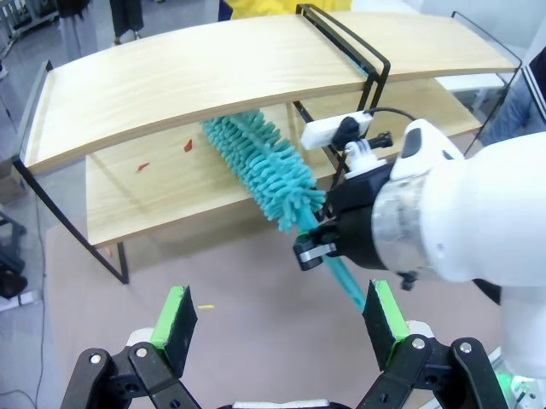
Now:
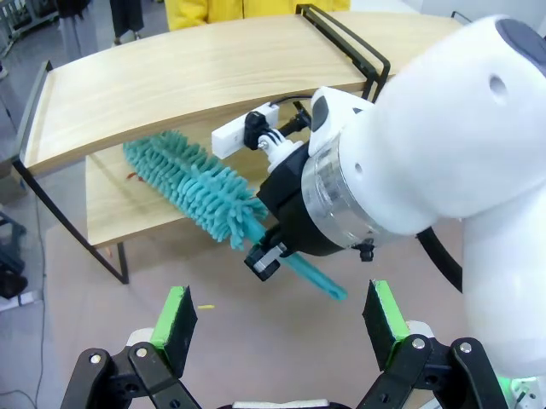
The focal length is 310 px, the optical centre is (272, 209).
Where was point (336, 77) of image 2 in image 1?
[337, 77]
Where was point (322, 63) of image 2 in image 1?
[322, 63]
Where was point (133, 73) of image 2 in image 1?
[134, 73]
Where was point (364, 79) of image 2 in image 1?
[364, 79]
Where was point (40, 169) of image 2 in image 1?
[41, 168]
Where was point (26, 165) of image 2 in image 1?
[26, 165]
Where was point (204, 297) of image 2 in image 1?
[205, 297]
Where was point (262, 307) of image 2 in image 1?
[262, 307]
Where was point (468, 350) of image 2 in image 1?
on the gripper
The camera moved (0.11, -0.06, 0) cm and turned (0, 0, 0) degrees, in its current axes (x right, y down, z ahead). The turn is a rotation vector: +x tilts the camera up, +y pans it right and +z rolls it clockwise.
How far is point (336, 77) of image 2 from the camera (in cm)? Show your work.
Same point in image 1: (337, 77)
Lens distortion: too large to triangulate
Estimated depth ≈ 32.8 cm
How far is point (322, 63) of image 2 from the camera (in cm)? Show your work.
Same point in image 1: (322, 63)
Lens distortion: too large to triangulate
Estimated depth ≈ 34.2 cm
